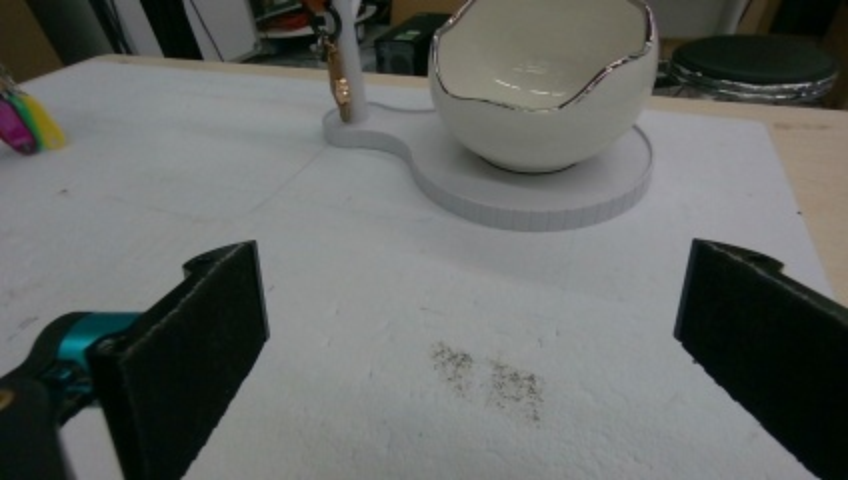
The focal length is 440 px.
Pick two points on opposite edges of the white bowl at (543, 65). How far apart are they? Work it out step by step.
True size ≈ 12.2 cm
Opposite edges: (431, 86), (651, 86)
Size in the image = 651 - 431 = 220 px
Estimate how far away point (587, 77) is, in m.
0.29
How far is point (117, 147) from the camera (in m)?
0.38
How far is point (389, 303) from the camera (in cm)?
22.3
